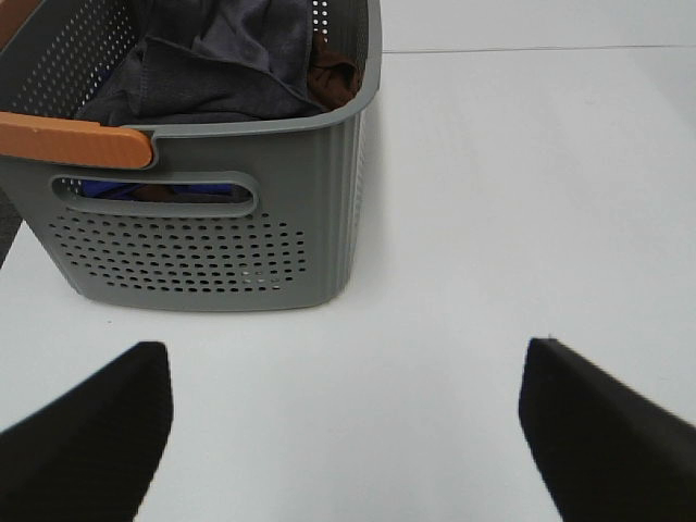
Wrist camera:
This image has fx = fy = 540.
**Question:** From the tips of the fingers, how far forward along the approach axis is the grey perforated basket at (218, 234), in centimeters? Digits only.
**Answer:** 22.6

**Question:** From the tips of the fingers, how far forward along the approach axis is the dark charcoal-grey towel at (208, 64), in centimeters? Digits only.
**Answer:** 36.6

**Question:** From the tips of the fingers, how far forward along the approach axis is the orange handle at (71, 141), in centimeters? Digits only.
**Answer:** 18.1

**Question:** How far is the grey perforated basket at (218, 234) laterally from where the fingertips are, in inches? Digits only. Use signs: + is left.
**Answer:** 3.1

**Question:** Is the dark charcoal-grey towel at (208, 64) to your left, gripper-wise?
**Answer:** yes

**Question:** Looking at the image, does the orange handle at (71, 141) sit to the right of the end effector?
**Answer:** no

